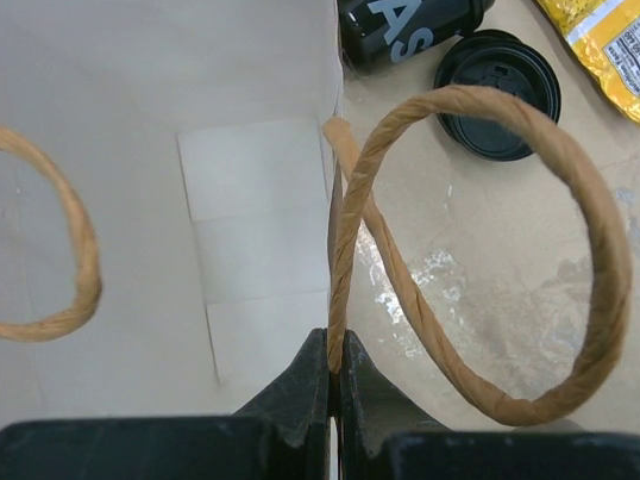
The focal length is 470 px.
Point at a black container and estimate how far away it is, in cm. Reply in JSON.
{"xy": [390, 25], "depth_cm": 31.3}
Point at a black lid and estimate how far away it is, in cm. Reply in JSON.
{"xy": [490, 57], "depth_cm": 36.7}
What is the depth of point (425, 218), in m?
0.397
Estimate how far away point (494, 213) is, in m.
0.403
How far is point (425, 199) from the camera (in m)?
0.395
